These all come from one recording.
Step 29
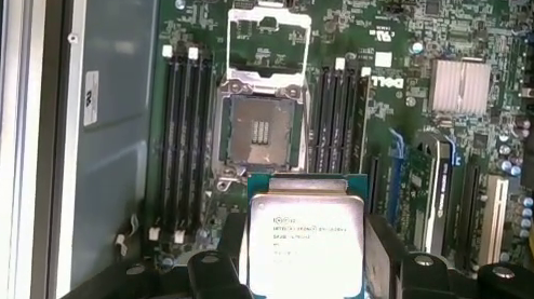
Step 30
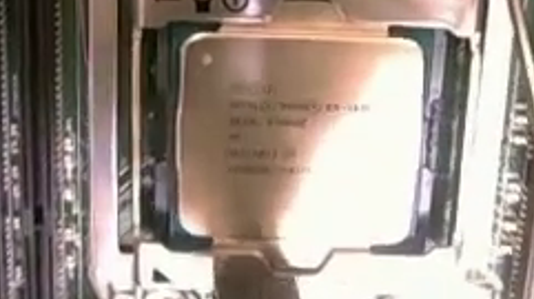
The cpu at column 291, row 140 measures 4.4 cm across.
